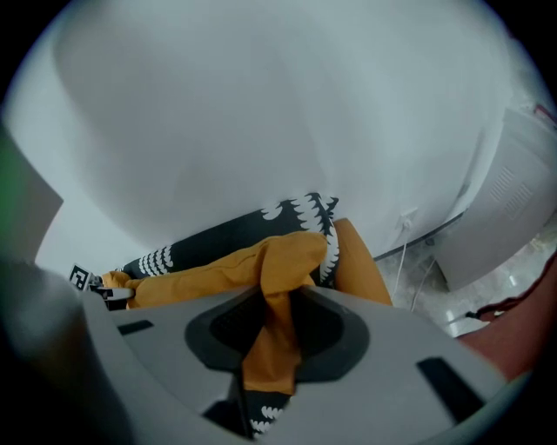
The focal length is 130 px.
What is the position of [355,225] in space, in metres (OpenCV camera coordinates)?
(0.243, 0.012, 0.380)

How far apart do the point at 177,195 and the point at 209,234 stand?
124 mm

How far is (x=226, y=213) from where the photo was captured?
0.305 m

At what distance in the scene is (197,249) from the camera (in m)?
0.324

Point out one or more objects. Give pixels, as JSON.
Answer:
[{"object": "pillow", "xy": [209, 265]}]

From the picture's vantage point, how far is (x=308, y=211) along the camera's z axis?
0.836 feet

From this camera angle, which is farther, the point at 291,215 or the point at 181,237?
the point at 181,237

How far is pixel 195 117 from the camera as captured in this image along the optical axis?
15.7cm

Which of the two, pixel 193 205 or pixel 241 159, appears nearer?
pixel 241 159

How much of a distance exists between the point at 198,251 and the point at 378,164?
19.37 inches

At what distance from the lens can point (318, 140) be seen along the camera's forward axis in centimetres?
20.4

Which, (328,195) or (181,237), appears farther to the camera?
(181,237)

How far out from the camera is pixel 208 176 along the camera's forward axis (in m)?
0.235

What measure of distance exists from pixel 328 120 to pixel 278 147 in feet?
0.322

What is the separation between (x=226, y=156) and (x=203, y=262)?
27.8 centimetres

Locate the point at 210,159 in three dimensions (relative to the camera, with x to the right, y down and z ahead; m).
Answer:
(-0.125, -0.114, 0.212)

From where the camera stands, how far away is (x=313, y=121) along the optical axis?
0.593 feet

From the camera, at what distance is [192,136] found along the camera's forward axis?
0.581ft
